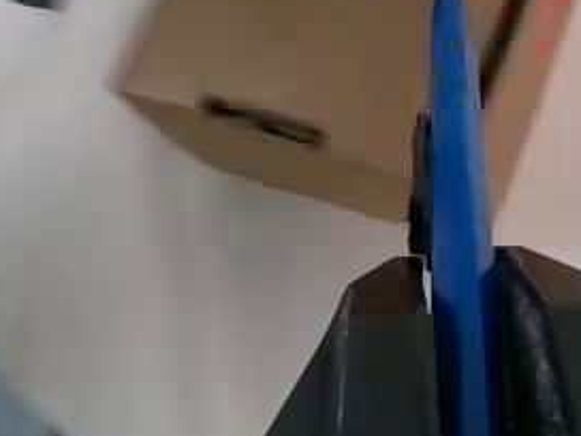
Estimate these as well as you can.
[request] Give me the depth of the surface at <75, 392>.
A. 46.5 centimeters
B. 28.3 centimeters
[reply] B.
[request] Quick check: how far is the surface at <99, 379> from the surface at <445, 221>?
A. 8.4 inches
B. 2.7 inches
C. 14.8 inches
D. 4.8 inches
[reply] A.
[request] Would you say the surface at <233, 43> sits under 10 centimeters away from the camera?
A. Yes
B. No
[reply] B.
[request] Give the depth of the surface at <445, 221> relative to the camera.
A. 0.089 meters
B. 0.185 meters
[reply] A.
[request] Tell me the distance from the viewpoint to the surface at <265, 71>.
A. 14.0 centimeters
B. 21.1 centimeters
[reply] B.
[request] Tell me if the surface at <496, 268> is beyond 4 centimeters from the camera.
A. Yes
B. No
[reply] A.
